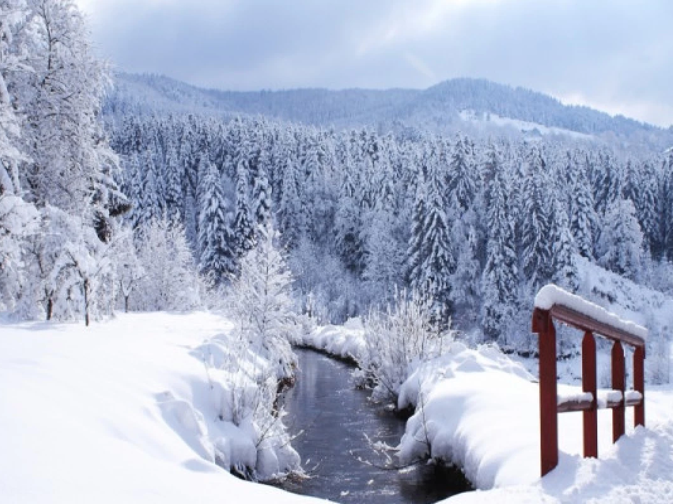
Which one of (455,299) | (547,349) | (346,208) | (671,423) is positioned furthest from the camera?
(346,208)

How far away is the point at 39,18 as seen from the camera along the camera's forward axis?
16026 millimetres

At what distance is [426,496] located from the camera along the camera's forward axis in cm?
917

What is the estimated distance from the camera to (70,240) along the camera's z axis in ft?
45.7

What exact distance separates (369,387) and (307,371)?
17.1ft

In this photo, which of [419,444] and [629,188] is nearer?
[419,444]

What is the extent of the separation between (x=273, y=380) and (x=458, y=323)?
32.9m

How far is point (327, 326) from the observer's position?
1389 inches

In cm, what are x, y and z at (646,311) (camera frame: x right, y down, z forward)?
(2343, 451, 4734)

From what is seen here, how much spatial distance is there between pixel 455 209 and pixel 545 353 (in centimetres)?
4399

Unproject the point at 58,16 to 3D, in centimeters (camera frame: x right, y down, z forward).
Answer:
(-721, -612, 1631)

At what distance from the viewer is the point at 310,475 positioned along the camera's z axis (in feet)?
33.7

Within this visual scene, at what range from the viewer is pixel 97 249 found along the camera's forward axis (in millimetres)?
15275

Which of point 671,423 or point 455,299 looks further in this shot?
point 455,299

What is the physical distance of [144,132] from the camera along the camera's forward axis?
3111 inches

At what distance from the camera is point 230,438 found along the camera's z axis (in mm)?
9392

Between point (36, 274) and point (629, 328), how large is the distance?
12750 millimetres

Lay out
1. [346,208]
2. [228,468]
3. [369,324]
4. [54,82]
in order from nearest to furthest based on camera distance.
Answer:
[228,468], [54,82], [369,324], [346,208]

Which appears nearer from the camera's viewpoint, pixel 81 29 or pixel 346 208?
pixel 81 29

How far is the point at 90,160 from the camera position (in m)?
16.9

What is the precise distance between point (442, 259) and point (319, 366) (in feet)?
66.9

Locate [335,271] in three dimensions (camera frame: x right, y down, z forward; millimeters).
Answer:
(-58, 1822, 57595)

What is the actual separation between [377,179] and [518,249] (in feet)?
62.2
